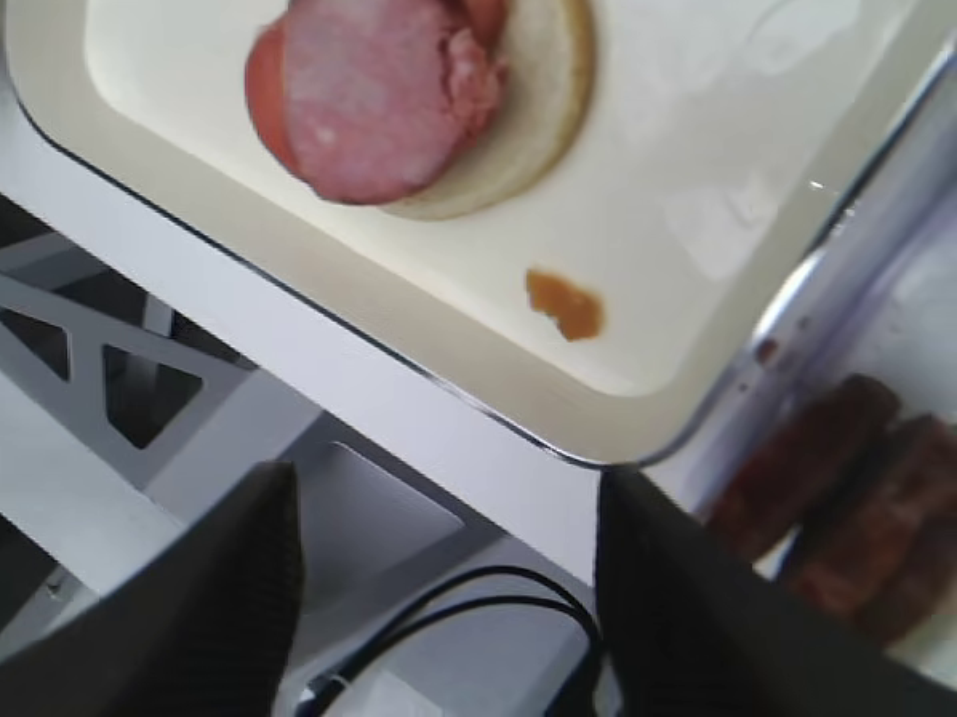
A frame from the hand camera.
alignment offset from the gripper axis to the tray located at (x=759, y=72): Right 0.071 metres, then up 0.058 metres
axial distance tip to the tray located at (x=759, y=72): 0.087 metres
